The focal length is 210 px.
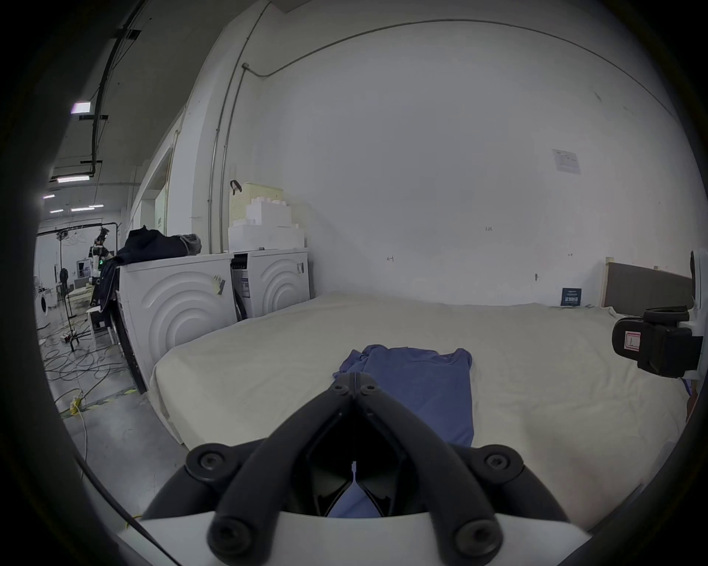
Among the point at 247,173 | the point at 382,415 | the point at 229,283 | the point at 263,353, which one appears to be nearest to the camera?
the point at 382,415

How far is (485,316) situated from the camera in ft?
2.895

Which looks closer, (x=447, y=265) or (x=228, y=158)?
(x=447, y=265)

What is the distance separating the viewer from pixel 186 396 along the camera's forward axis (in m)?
0.350

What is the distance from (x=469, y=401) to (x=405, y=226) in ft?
3.706

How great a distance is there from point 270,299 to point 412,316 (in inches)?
31.69

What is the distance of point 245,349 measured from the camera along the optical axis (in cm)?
62.0

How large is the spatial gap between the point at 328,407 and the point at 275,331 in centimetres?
78.4

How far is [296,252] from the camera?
1.385 m

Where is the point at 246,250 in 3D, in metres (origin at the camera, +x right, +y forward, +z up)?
(-0.594, 1.039, 0.185)

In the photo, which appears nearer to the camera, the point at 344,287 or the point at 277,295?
the point at 277,295

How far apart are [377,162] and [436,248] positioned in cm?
72.2

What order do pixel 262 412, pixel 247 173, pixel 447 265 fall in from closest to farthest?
pixel 262 412
pixel 447 265
pixel 247 173

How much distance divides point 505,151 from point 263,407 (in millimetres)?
1694

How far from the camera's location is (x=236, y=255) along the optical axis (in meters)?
1.023

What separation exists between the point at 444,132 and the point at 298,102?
142.2cm

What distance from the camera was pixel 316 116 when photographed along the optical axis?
1419mm

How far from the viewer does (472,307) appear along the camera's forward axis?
1058mm

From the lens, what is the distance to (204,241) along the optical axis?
1.486m

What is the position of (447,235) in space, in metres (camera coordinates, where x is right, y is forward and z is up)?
(0.572, 1.196, 0.299)

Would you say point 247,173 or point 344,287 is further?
point 247,173

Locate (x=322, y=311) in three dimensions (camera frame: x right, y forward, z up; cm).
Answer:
(-16.2, 104.5, -14.3)

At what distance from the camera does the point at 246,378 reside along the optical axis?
0.468 m
